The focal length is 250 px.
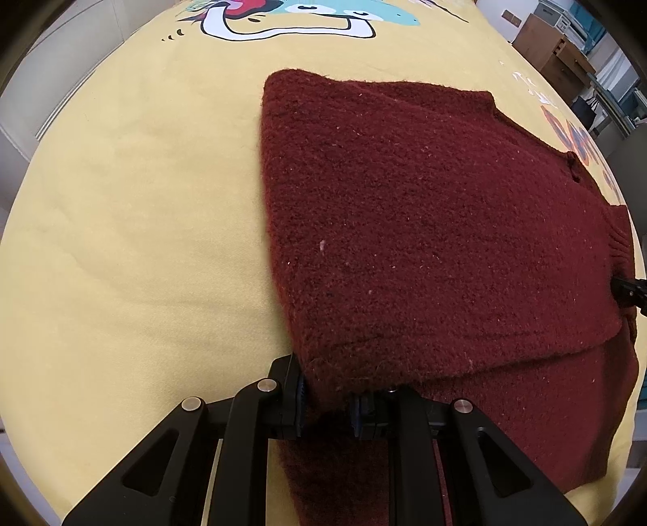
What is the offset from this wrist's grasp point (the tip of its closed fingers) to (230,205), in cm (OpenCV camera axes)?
(-5.4, -7.3, 0.0)

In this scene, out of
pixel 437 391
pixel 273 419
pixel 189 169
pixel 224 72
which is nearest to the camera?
pixel 273 419

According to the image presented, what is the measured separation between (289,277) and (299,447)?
0.067 meters

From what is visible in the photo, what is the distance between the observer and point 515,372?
96 millimetres

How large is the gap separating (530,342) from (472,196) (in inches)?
3.44

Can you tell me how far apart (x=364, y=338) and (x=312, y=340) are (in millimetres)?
18

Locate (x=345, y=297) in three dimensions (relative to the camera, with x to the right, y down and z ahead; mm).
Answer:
(7, 9, 89)

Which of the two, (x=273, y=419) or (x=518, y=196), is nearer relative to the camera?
(x=273, y=419)

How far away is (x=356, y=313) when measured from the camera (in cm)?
8.8

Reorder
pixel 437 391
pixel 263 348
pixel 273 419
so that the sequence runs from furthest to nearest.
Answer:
pixel 263 348 → pixel 437 391 → pixel 273 419

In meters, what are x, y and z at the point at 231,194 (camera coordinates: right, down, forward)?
(-0.055, -0.046, 0.133)

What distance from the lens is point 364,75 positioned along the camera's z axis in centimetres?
17.8

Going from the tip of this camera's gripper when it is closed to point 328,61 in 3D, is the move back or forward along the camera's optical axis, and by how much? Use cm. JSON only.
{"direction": "forward", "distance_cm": 5.1}

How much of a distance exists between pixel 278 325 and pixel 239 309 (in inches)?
0.83

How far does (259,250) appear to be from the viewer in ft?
0.414

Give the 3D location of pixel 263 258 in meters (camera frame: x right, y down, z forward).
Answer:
(-0.032, -0.008, 0.125)

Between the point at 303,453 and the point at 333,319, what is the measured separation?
0.185 ft

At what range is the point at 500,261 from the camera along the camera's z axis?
108mm

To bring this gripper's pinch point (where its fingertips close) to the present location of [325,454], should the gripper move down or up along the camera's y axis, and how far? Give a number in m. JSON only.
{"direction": "down", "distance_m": 0.038}

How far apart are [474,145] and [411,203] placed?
0.081m

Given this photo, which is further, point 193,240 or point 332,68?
point 332,68

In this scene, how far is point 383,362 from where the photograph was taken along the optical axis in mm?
83

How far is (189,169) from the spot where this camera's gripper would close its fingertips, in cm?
13.6

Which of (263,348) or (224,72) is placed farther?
(224,72)

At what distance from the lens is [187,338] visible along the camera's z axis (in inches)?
4.33

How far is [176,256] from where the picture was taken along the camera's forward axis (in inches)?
4.72

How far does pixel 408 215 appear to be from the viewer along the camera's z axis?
0.104 meters
